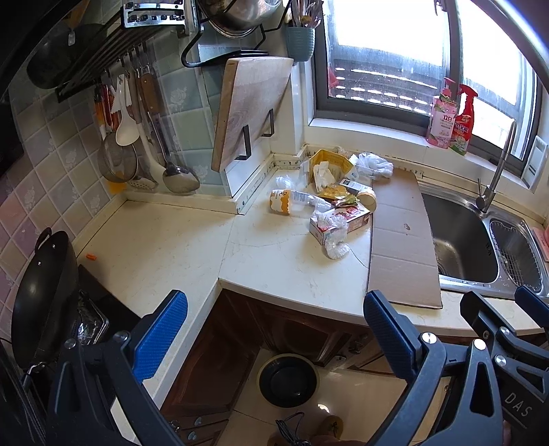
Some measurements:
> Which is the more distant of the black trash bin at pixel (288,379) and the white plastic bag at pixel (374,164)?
the black trash bin
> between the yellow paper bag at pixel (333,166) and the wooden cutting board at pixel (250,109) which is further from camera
the yellow paper bag
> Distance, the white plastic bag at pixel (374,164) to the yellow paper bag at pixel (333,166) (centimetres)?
13 centimetres
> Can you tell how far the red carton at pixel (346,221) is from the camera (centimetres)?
41 centimetres
